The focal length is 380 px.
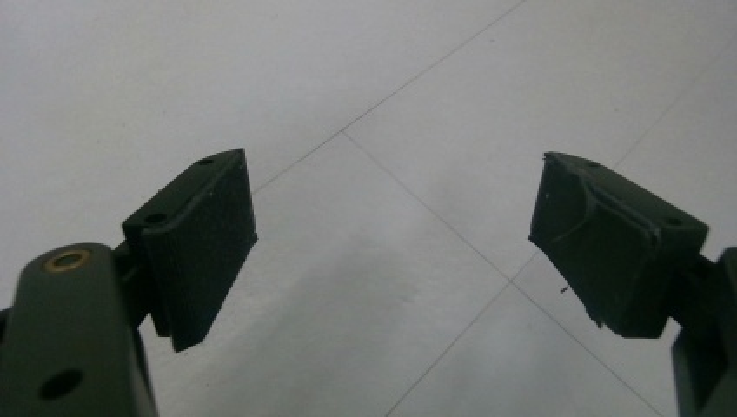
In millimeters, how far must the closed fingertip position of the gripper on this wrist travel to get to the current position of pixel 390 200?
42

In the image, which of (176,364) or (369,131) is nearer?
(176,364)

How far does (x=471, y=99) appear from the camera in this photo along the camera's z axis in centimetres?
17.2

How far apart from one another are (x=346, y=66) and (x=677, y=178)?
0.151 meters

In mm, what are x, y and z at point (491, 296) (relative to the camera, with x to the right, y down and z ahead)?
(43, 30, 131)

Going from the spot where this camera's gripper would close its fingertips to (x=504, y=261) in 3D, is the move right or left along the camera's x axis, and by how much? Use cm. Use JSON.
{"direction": "right", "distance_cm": 4.5}

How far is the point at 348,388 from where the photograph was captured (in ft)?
0.387

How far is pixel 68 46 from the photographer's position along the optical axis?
0.632 feet

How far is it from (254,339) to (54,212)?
0.098 meters

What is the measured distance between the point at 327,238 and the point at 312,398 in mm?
54

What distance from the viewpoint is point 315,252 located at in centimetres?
13.9

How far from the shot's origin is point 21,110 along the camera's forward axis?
0.172m

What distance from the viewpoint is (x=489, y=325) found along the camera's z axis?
127mm

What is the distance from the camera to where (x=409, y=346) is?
124 mm

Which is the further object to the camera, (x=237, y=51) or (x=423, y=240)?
(x=237, y=51)

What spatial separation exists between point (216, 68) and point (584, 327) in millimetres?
192

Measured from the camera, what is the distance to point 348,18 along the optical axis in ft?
0.656

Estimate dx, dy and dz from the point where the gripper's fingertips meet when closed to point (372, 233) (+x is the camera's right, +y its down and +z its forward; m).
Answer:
(-0.003, 0.014, 0.035)

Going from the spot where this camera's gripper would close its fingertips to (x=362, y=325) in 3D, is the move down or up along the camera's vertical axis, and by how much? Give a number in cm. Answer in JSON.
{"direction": "down", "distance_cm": 4.4}

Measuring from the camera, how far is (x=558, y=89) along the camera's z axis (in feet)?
0.573

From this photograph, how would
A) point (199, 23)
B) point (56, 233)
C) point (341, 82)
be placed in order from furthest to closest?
point (199, 23) > point (341, 82) > point (56, 233)

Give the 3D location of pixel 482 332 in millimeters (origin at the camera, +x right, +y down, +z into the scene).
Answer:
(38, 41, 126)

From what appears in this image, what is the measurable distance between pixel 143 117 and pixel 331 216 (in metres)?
0.101

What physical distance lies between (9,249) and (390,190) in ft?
0.475

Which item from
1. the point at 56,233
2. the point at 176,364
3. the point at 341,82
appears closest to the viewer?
the point at 176,364

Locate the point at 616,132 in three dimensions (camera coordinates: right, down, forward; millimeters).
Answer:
(107, -33, 163)

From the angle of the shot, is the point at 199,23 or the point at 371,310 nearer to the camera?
the point at 371,310
